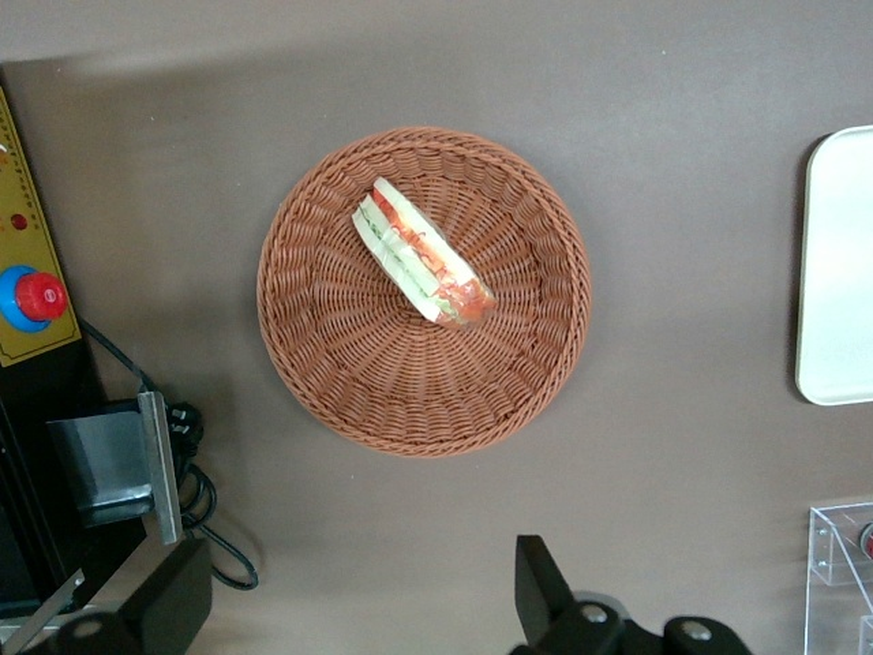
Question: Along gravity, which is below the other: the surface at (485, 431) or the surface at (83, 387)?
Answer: the surface at (83, 387)

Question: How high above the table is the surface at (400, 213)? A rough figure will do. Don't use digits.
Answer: seven centimetres

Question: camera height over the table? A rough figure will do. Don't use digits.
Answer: fifty-one centimetres

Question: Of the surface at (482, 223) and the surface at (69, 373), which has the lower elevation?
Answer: the surface at (482, 223)

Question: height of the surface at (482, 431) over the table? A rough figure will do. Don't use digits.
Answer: five centimetres

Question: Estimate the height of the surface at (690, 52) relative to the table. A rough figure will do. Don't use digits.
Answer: zero centimetres

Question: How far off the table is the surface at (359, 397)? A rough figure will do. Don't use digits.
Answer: two centimetres

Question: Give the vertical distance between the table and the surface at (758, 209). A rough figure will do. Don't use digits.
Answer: zero centimetres

